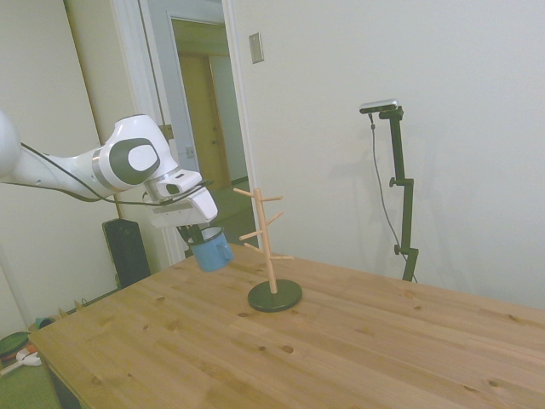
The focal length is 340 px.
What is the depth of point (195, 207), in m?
0.710
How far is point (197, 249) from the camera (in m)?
0.791
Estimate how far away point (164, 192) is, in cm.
70.6
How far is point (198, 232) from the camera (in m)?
0.786
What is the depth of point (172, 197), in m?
0.715
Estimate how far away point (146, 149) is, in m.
0.645
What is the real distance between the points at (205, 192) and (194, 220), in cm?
6.8
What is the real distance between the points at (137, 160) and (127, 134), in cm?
6.3
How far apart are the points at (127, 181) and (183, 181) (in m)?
0.111
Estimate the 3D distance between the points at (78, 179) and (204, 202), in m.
0.239
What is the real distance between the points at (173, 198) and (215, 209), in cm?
9.2
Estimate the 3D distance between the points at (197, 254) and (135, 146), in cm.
29.6
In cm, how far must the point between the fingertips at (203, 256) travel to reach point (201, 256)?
1.6
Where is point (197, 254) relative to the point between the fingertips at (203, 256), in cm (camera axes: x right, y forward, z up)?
-1.2, -1.1, 0.6
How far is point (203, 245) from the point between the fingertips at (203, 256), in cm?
2.8
